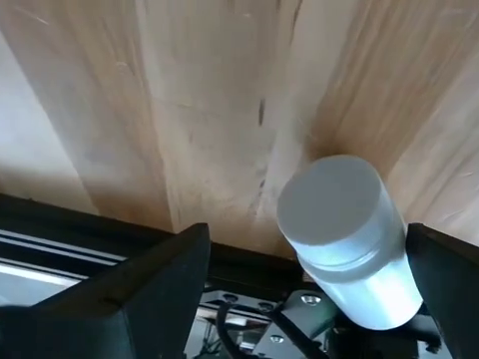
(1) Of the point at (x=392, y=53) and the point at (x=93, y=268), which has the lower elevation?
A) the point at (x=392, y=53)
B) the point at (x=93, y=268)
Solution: A)
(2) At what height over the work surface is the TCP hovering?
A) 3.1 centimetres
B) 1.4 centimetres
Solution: A)
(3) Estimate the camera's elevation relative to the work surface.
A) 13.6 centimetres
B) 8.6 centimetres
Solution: B)
